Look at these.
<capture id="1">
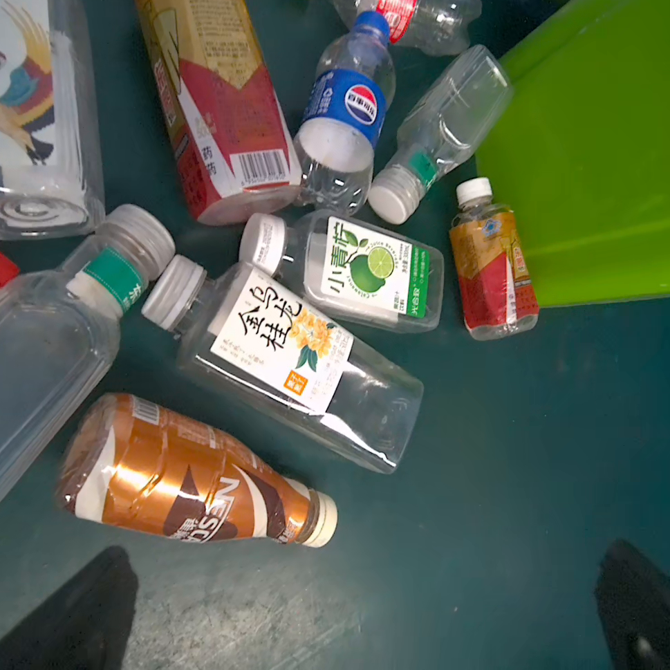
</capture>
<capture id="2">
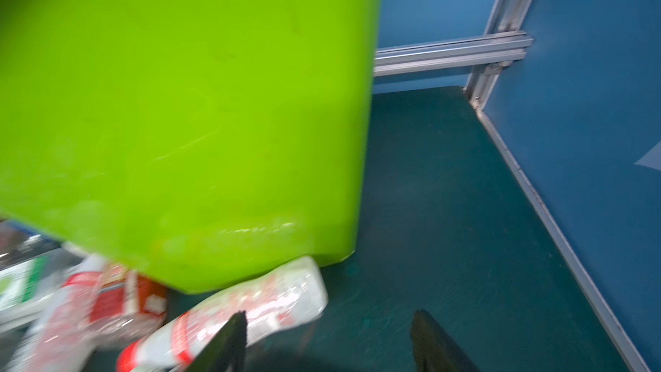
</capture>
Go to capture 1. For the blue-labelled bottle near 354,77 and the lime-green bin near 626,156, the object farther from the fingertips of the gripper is the lime-green bin.
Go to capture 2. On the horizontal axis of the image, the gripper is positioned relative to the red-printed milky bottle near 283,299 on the right.
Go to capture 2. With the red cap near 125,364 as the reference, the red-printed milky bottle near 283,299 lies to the right in the picture.
